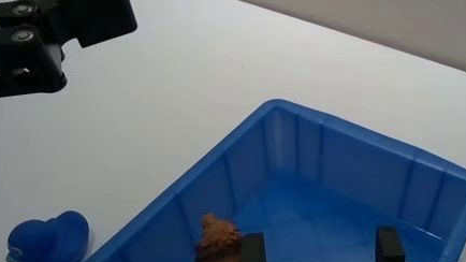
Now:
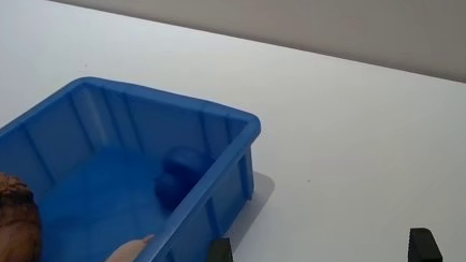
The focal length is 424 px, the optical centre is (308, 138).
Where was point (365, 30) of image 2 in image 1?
out of view
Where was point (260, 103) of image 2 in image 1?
[435, 135]
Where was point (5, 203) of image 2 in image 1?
[227, 253]
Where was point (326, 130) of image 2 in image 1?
out of view
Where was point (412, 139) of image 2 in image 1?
out of view
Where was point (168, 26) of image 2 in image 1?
[319, 27]
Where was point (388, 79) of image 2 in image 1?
out of view
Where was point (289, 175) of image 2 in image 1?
out of view
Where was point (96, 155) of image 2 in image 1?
[271, 178]
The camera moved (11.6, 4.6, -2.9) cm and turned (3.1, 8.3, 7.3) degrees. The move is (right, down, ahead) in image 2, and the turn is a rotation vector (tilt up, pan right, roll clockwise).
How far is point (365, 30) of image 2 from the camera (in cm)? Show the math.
Same point in image 1: out of view, so can't triangulate
Depth ≈ 50.4 cm
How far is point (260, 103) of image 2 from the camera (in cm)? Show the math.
Same point in image 1: (435, 135)
Lens distortion: small
Corrected for the turn = (435, 135) rotated by (-3.1, -8.3, -7.3) degrees = (371, 146)
Shift in x = 371 - 260 = 111 px
Pixels from centre = 371 - 308 = 63 px
Depth = (focal length × move right - pixels from centre × move ahead) / shift = (424 × 11.6 - 63 × (-2.9)) / 111 = (4918.4 - (-182.7)) / 111 = 5101.1 / 111 = 46.0 cm
